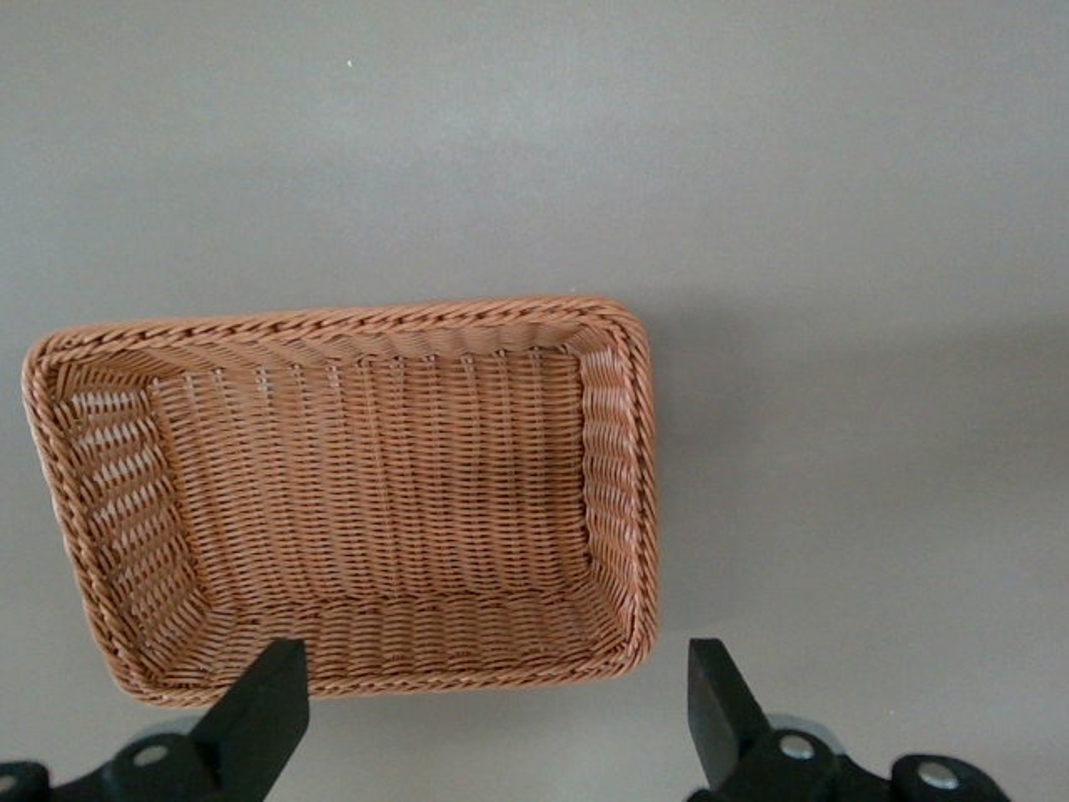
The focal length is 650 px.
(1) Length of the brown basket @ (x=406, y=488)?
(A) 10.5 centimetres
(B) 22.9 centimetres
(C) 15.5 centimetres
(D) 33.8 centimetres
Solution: D
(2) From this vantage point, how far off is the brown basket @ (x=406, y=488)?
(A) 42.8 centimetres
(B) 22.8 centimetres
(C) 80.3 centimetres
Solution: A
